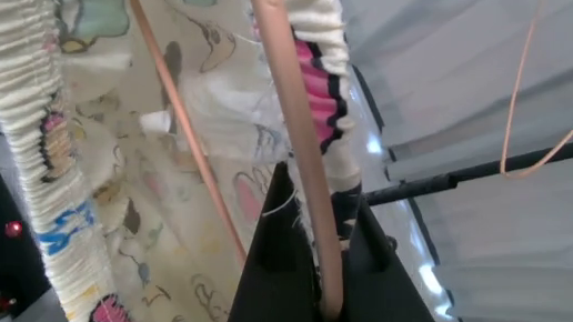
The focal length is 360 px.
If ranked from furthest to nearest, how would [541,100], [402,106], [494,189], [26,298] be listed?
[402,106], [494,189], [541,100], [26,298]

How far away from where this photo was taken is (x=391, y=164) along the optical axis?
1.58 meters

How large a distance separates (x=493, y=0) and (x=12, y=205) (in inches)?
57.75

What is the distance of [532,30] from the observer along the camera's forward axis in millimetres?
1113

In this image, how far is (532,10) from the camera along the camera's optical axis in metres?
1.13

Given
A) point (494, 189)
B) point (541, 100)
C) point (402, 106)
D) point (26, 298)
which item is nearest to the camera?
point (26, 298)

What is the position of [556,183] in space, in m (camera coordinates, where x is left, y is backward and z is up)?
(-0.891, -1.195, -0.075)

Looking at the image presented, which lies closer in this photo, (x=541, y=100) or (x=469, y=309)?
(x=541, y=100)

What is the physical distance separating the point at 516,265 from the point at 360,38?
3.663ft

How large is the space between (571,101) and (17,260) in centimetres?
150.2

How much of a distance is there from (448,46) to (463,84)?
156mm

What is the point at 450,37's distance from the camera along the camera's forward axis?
1.35 m

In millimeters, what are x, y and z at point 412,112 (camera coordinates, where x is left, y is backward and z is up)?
(-533, -1547, 205)

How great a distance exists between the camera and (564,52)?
1098 mm

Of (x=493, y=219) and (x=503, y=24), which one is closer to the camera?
(x=503, y=24)

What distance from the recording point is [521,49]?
1.18m

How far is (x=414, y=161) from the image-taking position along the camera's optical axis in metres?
1.49

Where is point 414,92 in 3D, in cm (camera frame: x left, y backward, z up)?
(-53.2, -151.8, 28.4)

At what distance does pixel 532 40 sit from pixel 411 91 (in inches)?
18.19

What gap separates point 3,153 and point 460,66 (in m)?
1.42

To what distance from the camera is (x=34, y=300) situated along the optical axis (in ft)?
2.20

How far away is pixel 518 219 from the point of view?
4.336 feet

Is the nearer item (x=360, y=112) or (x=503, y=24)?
(x=503, y=24)
